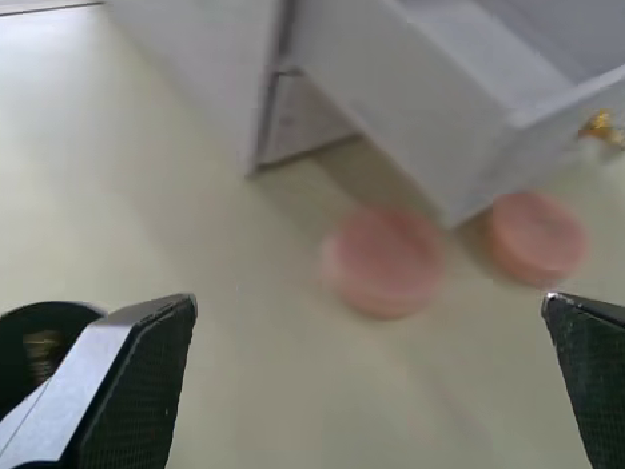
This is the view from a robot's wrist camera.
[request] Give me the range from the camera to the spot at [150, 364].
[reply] 7.7 centimeters.
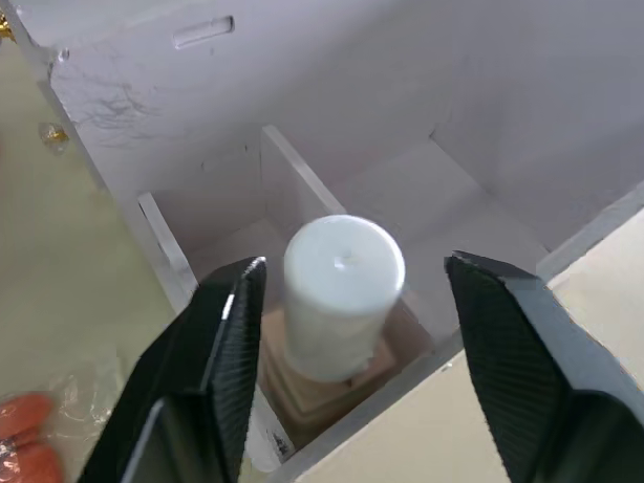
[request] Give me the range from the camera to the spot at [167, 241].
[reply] 14.5 centimeters.
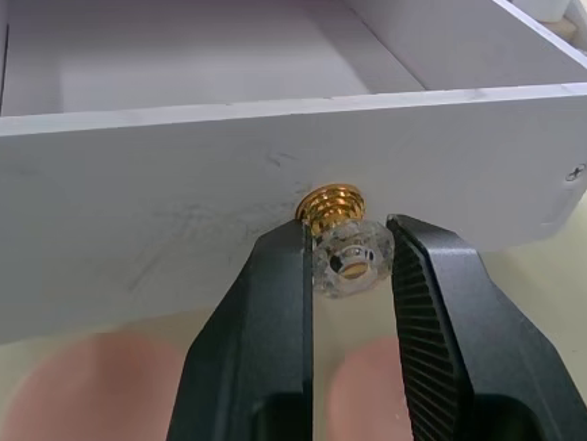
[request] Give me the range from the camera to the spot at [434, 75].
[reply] 18.3 centimeters.
